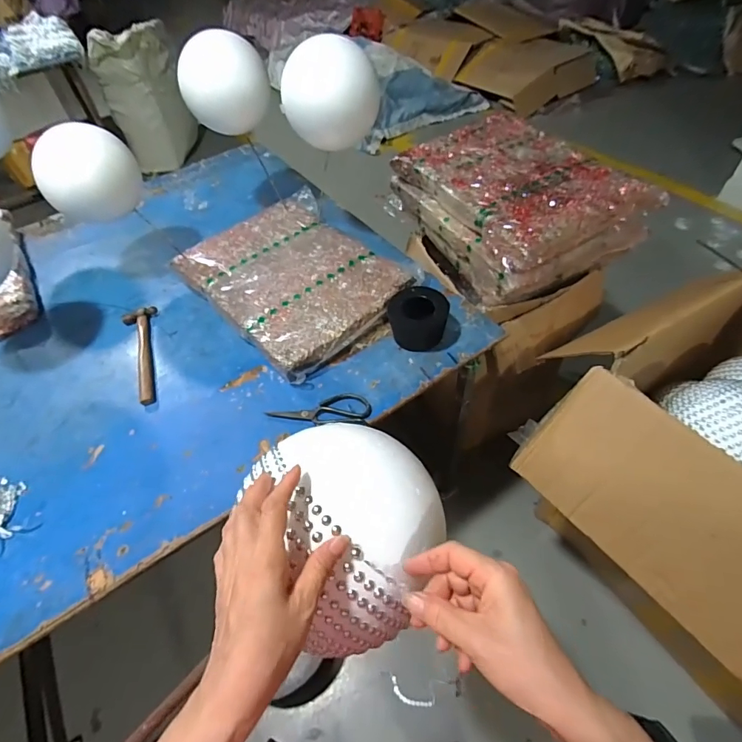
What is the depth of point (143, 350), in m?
0.90
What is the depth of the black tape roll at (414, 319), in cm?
87.6
